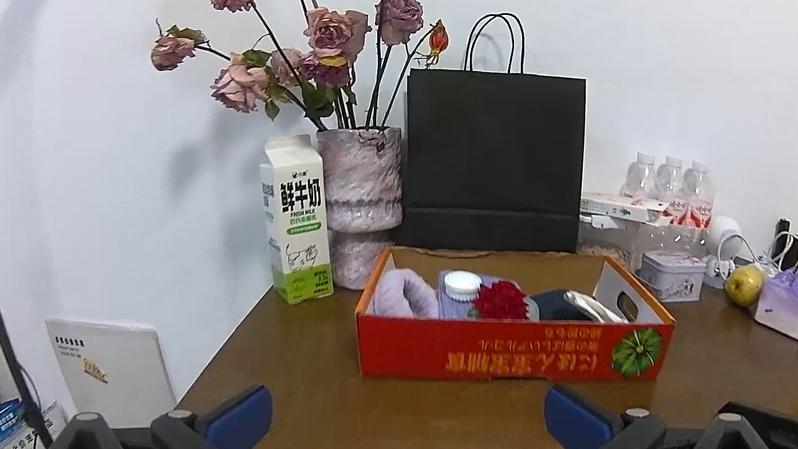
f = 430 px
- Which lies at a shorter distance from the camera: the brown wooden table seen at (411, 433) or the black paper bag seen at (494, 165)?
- The brown wooden table
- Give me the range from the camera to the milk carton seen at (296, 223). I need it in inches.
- Roughly 22.2 in
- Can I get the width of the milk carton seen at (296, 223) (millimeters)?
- Roughly 86 mm
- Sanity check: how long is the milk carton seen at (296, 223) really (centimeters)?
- Roughly 23.3 cm
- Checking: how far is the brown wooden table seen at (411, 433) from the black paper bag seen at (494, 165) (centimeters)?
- Roughly 38.6 cm
